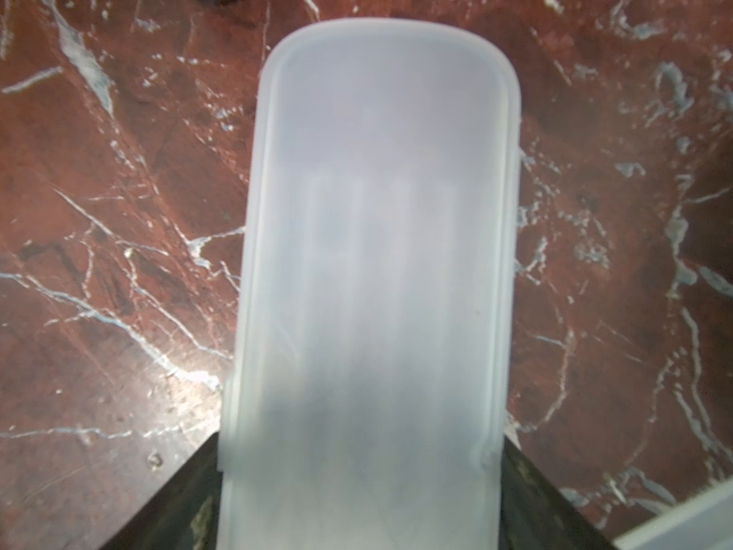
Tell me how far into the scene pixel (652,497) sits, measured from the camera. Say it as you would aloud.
Ten centimetres
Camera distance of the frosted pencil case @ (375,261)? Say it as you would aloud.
Ten centimetres
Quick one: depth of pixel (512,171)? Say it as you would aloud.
Eleven centimetres
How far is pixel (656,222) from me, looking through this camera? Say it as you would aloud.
Eleven centimetres
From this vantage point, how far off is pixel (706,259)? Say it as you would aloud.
Eleven centimetres
